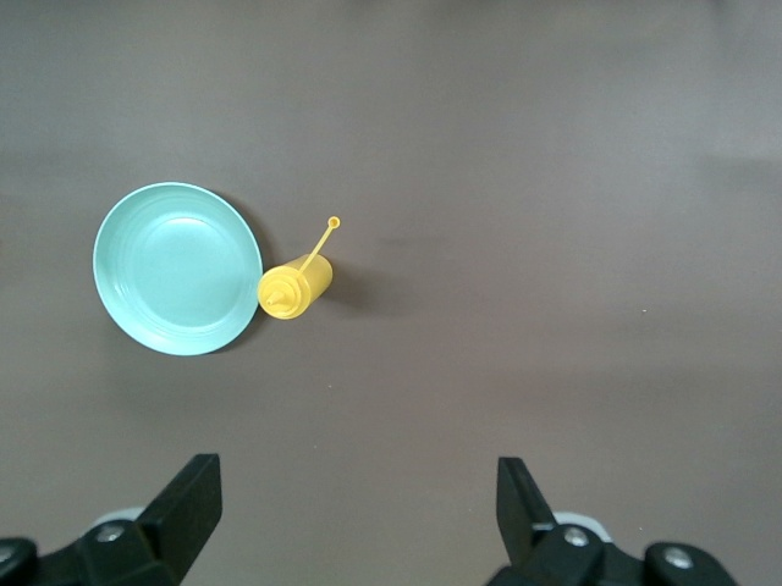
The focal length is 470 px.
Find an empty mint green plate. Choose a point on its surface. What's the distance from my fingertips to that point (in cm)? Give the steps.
Where the fingertips would meet: pixel (362, 467), depth ≈ 16.4 cm
Empty mint green plate: pixel (177, 270), depth ≈ 55.7 cm
Ahead = object depth − fingertip depth = 55.7 − 16.4 = 39.3 cm
Right of the fingertips ≈ -24.5 cm
Down from the fingertips ≈ -8.9 cm
Total distance = √(ahead² + right² + down²) = √(39.3² + (-24.5)² + (-8.9)²) = 47.2 cm
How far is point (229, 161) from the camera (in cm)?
53.8
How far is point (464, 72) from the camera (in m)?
0.511
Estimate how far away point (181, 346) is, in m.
0.556
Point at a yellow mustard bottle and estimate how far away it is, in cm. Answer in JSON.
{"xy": [295, 287], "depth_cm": 40.7}
